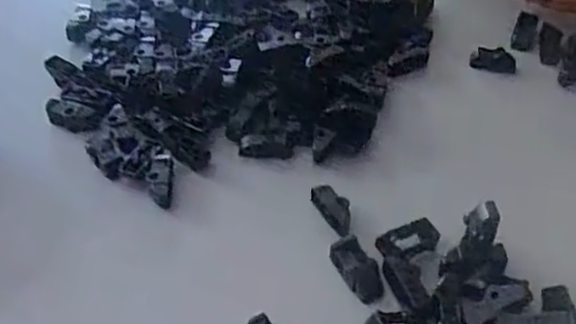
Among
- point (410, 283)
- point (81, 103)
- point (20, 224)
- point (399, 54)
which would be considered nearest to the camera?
point (410, 283)

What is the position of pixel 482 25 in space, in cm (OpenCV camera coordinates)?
(20.6, -14.3, 69.6)

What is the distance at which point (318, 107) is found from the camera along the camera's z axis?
580mm

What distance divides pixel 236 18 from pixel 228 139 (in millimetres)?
162

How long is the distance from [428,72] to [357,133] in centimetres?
11.7

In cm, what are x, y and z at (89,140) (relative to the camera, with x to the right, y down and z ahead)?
(-16.3, -1.7, 56.2)

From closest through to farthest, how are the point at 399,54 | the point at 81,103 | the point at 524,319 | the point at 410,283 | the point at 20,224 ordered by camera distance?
the point at 524,319
the point at 410,283
the point at 20,224
the point at 81,103
the point at 399,54

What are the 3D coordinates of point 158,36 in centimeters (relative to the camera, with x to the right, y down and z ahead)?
(-12.4, -12.0, 66.0)

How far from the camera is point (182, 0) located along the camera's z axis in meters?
0.695

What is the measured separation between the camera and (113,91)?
1.944ft

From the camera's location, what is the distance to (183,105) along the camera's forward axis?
581mm

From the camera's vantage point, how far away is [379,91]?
2.017 feet

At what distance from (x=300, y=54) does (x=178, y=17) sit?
148mm

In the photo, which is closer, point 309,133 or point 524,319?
point 524,319

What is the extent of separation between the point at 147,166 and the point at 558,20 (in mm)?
456

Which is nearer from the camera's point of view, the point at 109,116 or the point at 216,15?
the point at 109,116

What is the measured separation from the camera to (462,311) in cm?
43.7

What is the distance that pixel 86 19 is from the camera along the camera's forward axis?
670 millimetres

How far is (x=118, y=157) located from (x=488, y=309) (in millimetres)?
309

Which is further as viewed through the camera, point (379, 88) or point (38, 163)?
point (379, 88)

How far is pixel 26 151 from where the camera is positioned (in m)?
0.549

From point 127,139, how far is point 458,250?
0.284 meters

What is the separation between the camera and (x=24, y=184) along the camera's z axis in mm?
534
